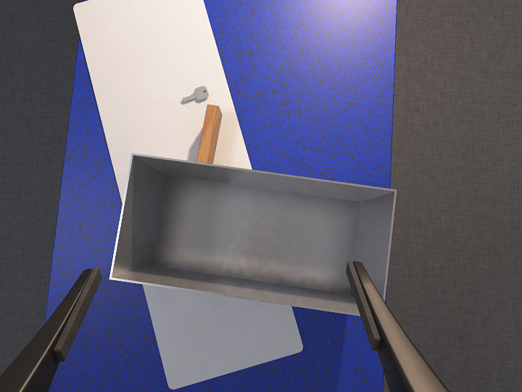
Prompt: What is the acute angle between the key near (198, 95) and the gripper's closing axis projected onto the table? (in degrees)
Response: ~20 degrees

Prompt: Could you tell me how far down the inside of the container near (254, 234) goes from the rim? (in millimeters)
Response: ~147 millimeters

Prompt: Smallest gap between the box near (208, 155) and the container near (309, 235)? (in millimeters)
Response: ~12 millimeters

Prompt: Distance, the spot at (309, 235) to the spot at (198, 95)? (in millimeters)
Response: ~274 millimeters

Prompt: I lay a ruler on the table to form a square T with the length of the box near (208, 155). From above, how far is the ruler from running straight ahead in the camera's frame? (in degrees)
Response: ~80 degrees

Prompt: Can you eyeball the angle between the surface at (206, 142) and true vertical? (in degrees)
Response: ~90 degrees

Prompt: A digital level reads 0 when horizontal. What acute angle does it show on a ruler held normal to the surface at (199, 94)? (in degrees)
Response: ~88 degrees

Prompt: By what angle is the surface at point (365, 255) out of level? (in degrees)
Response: ~90 degrees

